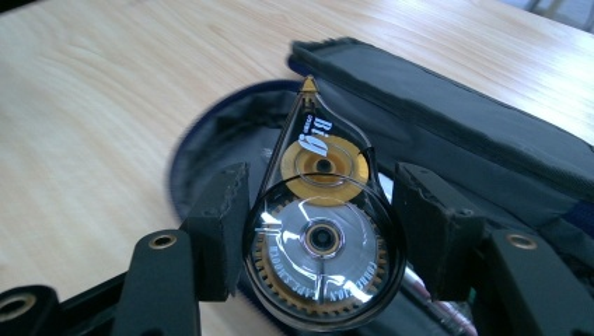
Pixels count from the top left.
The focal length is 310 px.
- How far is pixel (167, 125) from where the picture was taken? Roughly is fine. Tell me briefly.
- Close to 22 cm.
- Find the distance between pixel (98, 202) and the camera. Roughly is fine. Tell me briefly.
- It's roughly 19 cm from the lens.
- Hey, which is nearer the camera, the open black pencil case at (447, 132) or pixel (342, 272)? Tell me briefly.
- Pixel (342, 272), it seems.
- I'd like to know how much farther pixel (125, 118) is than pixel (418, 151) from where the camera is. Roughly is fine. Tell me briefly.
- Around 5 cm deeper.
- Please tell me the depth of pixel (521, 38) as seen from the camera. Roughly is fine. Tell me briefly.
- Approximately 29 cm.
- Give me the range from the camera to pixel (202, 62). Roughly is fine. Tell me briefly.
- Roughly 26 cm.
